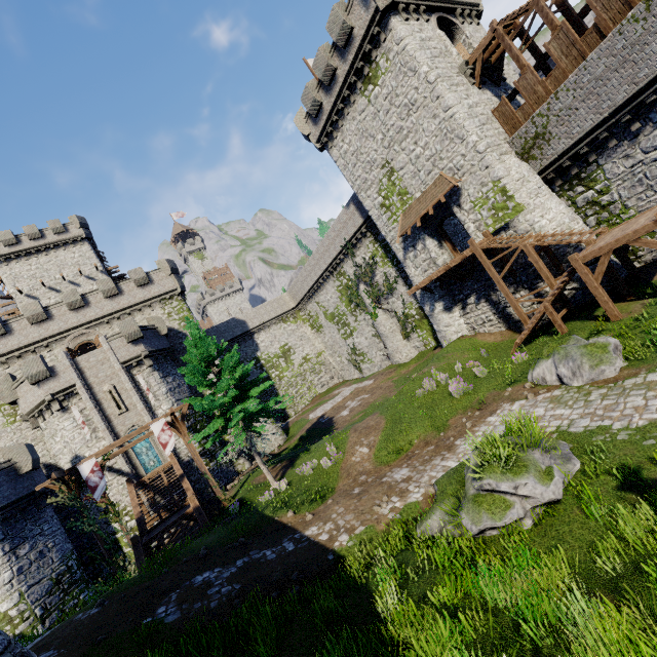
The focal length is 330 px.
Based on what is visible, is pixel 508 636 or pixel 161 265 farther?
pixel 161 265

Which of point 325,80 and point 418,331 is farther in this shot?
point 418,331

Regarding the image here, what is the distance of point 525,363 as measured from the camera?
1590 cm

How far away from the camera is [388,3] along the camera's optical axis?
18.5 meters

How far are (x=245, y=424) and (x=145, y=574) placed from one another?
26.8 feet

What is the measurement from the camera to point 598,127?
15484 millimetres

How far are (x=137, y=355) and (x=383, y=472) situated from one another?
24259 millimetres

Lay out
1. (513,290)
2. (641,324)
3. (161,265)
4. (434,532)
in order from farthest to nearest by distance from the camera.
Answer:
(161,265) > (513,290) > (641,324) > (434,532)

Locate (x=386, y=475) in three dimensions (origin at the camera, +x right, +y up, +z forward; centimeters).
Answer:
(234, -596, 1328)

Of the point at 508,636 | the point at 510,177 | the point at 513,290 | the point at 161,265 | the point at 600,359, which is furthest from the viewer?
the point at 161,265

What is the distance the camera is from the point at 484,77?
20.9 m

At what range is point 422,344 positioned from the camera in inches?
1298

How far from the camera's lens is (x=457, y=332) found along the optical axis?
24.6m

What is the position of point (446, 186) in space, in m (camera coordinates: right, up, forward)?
(7.22, 8.73, 20.17)

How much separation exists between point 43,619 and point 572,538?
28238 millimetres

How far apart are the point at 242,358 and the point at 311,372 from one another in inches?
385

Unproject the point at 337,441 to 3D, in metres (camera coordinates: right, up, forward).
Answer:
(0.51, -6.66, 19.28)

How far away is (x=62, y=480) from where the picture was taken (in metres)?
16.7

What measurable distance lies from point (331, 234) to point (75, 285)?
109 ft

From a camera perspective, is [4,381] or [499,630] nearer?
[499,630]

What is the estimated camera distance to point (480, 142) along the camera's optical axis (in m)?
18.3

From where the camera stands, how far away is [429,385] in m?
18.4

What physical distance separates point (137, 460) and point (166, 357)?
360 inches
